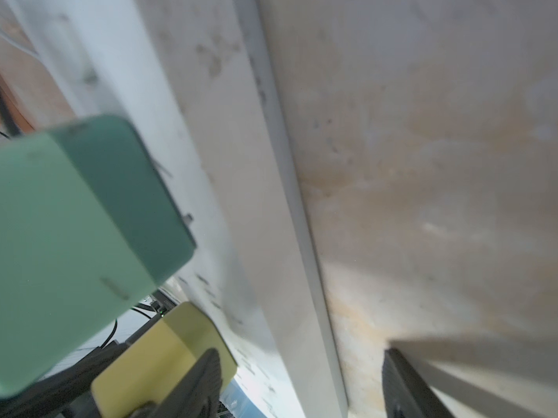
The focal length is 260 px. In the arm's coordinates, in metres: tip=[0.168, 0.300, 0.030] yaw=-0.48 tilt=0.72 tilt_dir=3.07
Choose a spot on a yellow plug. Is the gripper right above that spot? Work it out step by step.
Yellow plug: at (159, 352)
Where the gripper would land: (305, 348)
Offset right in the image ~ -0.046 m
Offset up in the image ~ -0.013 m
Image right, in the arm's axes = (cos(yaw), sin(yaw)) = (cos(-0.48), sin(-0.48)) = (0.887, -0.462)
Image up, in the arm's axes = (-sin(yaw), cos(yaw)) = (0.462, 0.887)
Move = offset right * image right + offset up * image up = -0.046 * (0.887, -0.462) + (-0.013) * (0.462, 0.887) = (-0.047, 0.010) m
Target = tip + move = (0.168, 0.300) + (-0.047, 0.010) = (0.121, 0.310) m
Length of the move = sqrt((-0.047)**2 + 0.010**2) = 0.048 m
Lined up (within 0.02 m)? 0.048 >= 0.02, so no
